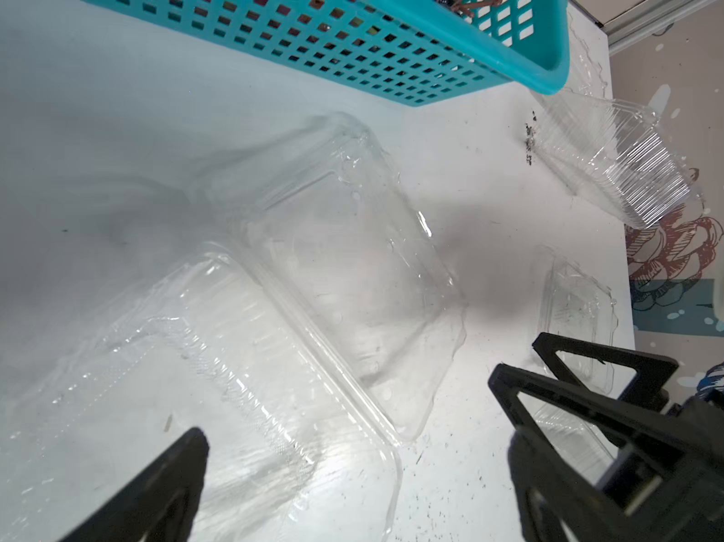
Quick one: is the teal basket seen at (401, 50) leftward of the tool tip? Answer: No.
Is the teal basket seen at (401, 50) beyond where the jaws end up after a 60 millimetres advance along their pointing direction? Answer: Yes.
Camera frame question: should the TCP go up or down to point at the teal basket seen at (401, 50)? Answer: Up.
